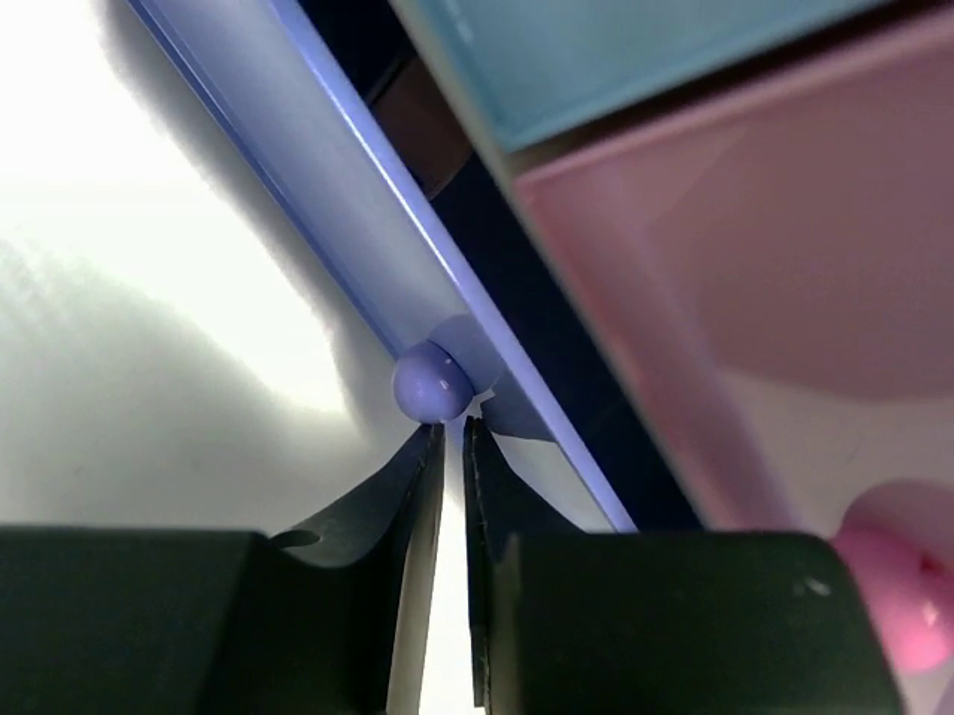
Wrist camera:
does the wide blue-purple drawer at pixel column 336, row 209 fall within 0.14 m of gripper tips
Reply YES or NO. YES.
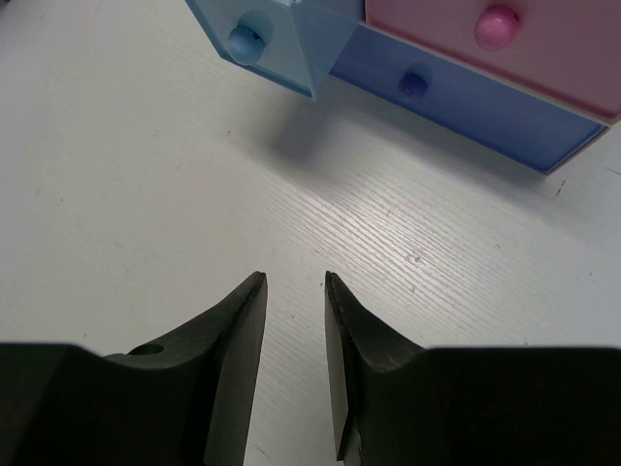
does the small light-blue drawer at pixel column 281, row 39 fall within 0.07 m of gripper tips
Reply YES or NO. NO.
